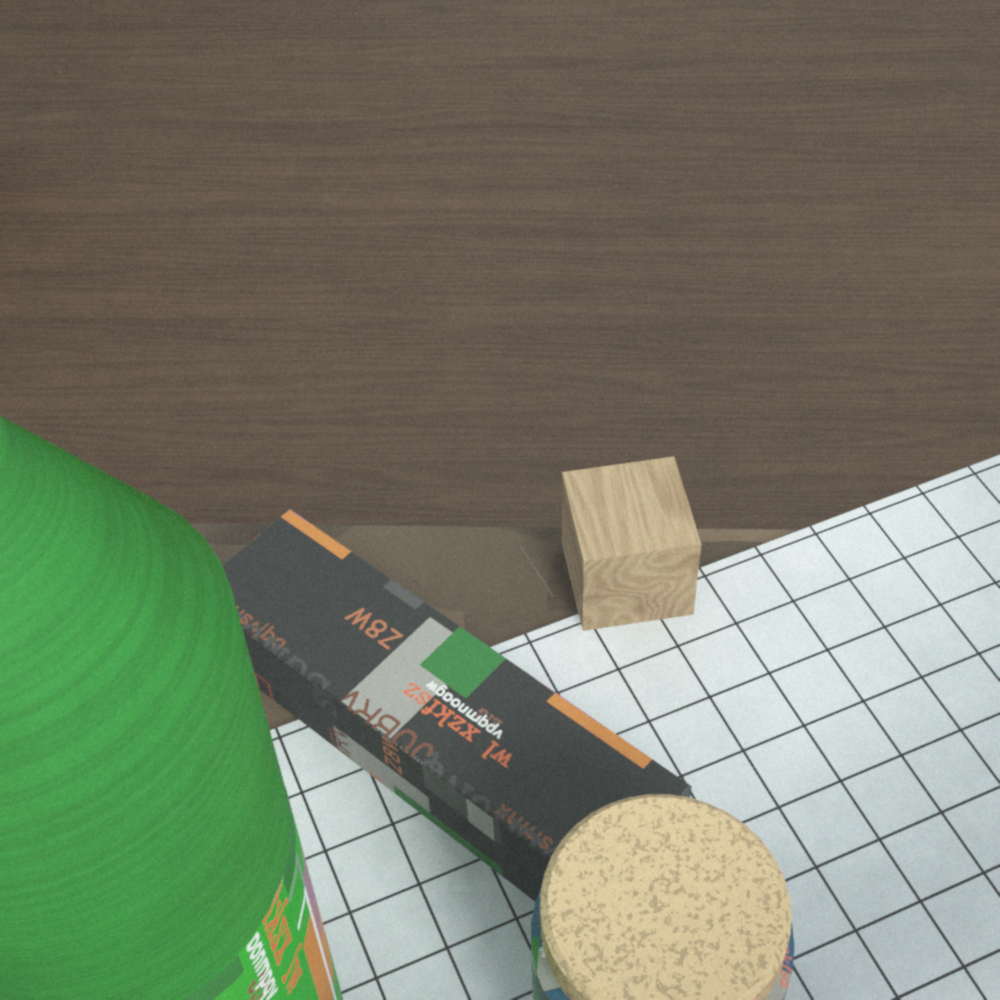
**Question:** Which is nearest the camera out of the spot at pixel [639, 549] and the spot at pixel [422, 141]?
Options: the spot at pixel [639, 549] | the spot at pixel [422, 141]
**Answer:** the spot at pixel [639, 549]

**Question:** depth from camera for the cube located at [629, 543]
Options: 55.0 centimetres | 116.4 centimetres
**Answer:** 55.0 centimetres

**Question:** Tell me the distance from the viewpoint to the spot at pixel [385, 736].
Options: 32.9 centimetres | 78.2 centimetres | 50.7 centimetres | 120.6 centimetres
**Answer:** 50.7 centimetres

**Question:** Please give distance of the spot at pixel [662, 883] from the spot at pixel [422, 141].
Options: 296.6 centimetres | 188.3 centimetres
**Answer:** 188.3 centimetres

